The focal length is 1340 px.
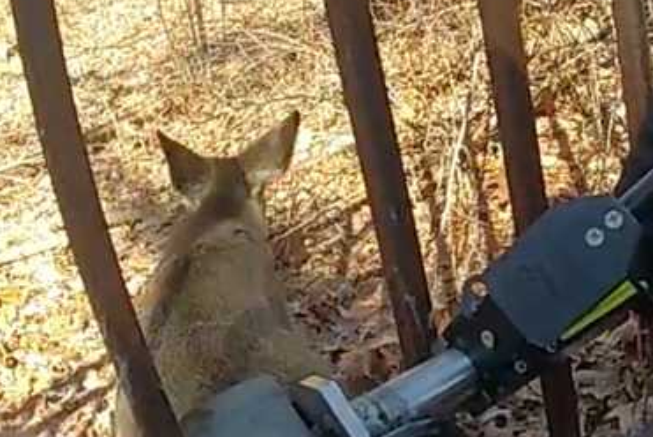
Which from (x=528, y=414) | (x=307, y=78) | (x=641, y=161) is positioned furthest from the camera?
(x=307, y=78)

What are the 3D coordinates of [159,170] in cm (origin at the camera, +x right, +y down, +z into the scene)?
(-78, -23, 633)

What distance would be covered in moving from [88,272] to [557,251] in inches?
22.6

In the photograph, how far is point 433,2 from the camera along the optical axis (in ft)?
16.5

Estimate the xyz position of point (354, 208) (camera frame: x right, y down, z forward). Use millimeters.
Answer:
(108, -37, 5137)

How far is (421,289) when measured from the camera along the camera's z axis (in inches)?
82.1

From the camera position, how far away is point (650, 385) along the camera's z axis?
2538 millimetres

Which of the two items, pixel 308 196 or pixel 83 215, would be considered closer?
pixel 83 215

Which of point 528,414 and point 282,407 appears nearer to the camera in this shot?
point 282,407

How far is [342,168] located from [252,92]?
1106mm

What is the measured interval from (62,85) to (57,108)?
0.03m

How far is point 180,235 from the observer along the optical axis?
147 inches

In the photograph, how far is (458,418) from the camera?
162 cm

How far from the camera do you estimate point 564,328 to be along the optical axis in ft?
4.98

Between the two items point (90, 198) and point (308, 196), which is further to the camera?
point (308, 196)

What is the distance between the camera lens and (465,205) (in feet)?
14.8

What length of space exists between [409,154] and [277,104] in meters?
1.49

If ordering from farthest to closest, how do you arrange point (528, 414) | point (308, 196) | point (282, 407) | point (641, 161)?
point (308, 196), point (528, 414), point (641, 161), point (282, 407)

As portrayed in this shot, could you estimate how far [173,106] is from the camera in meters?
6.82

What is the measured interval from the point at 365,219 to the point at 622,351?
179 centimetres

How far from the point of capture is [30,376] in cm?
465

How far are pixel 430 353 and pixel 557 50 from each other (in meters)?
3.00

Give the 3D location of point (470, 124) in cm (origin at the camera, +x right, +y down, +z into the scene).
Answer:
(51, -33, 467)
